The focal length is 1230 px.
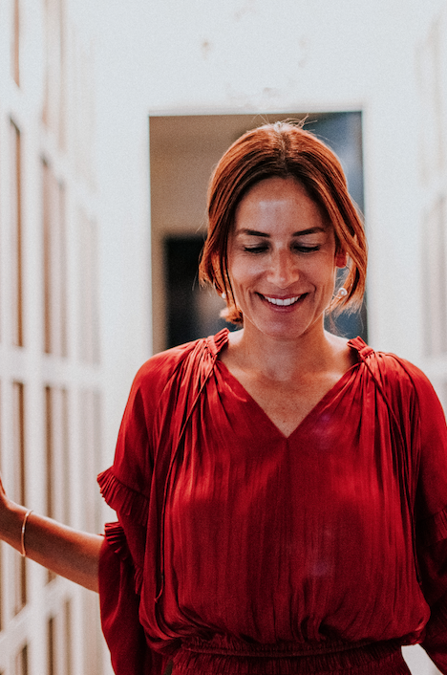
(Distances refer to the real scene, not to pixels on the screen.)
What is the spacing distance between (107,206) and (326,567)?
2977mm

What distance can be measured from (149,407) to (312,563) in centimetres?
33

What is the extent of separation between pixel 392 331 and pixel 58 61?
1632 millimetres

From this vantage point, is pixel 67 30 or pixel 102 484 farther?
pixel 67 30

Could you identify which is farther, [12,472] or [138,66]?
[138,66]

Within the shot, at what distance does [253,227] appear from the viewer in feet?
5.47

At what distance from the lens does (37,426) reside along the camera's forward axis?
2921 mm

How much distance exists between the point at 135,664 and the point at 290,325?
55 centimetres

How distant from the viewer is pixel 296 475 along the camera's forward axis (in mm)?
1632

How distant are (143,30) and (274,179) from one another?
2.88m

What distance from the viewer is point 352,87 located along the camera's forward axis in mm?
4437

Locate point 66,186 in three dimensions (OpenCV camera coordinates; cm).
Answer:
(-46, -45, 365)

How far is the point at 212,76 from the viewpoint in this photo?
4309mm

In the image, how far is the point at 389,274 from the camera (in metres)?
4.45

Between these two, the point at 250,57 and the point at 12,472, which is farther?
the point at 250,57

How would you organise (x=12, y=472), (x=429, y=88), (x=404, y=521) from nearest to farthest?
(x=404, y=521)
(x=12, y=472)
(x=429, y=88)

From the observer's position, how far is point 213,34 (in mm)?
3348

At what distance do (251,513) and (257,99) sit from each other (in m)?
2.16

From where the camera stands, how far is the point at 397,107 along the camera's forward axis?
4441 mm

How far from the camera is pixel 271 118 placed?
188 inches

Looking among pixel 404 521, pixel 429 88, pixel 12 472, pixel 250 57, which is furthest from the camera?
pixel 429 88

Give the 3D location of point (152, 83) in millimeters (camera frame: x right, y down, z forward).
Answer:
(-258, -915, 4408)

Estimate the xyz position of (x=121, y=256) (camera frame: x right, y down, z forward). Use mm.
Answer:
(-364, -290, 4425)
